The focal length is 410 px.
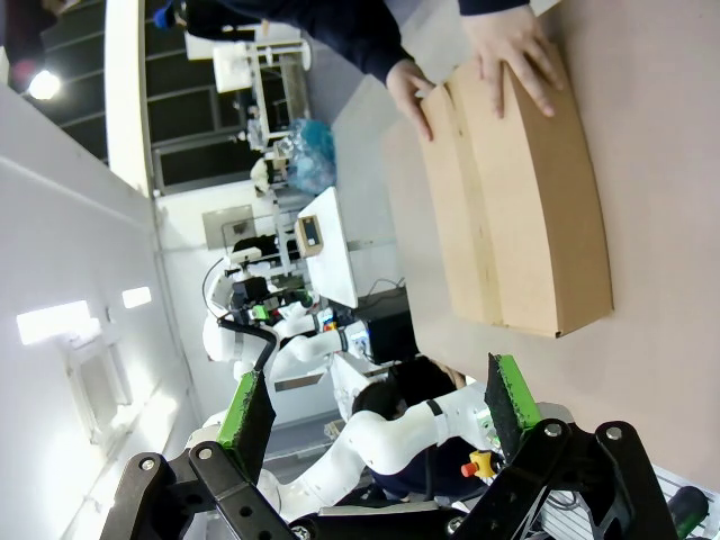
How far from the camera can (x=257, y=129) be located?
4.49 m

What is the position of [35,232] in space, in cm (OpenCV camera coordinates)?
(-198.3, -28.5, 193.3)

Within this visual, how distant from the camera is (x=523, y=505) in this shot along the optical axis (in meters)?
0.07

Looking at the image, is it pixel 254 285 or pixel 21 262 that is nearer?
pixel 254 285

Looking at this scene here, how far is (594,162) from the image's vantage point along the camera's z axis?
1.410 ft

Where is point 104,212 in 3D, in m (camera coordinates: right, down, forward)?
(-2.293, -0.598, 3.144)

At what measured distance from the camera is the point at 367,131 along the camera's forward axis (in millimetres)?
3113

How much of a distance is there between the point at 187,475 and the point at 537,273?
42.5 cm

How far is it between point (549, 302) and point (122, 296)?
3642 mm

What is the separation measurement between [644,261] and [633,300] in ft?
0.17

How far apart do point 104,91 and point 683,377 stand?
6.01m

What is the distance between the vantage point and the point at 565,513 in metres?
0.76

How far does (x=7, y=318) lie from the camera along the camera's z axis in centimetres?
149.7

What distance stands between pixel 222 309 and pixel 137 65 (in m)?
5.39

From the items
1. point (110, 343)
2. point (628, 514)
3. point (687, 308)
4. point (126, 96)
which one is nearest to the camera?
point (628, 514)

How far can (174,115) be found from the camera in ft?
16.13

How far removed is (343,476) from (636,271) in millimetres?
751

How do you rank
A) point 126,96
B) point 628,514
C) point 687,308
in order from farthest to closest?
point 126,96 → point 687,308 → point 628,514

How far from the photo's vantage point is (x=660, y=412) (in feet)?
1.25

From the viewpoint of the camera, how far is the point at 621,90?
1.178ft

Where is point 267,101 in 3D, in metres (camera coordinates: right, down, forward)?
(-1.214, -2.296, 4.904)

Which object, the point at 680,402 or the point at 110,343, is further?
the point at 110,343

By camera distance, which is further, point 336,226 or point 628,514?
point 336,226
